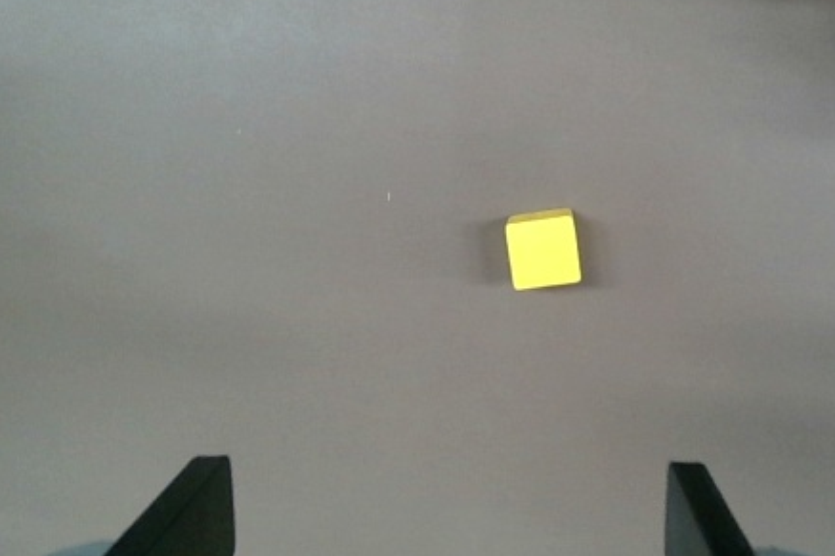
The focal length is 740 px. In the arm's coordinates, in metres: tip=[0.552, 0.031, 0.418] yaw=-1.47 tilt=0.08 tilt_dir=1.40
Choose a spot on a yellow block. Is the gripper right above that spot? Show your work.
Yellow block: at (541, 251)
Spot straight below the gripper: (524, 244)
Error right in the picture ≈ 0.012 m
Error up in the picture ≈ -0.005 m
Picture right, in the arm's axes = (cos(yaw), sin(yaw)) = (cos(-1.47), sin(-1.47)) = (0.101, -0.995)
Picture up, in the arm's axes = (-sin(yaw), cos(yaw)) = (0.995, 0.101)
Move = error right × picture right + error up × picture up = 0.012 × (0.101, -0.995) + (-0.005) × (0.995, 0.101) = (-0.004, -0.012) m
New position = tip + move = (0.552, 0.031) + (-0.004, -0.012) = (0.548, 0.019) m
Length of the move = √((-0.004)² + (-0.012)²) = 0.013 m
Lined up (within 0.02 m)? 0.013 < 0.02, so yes
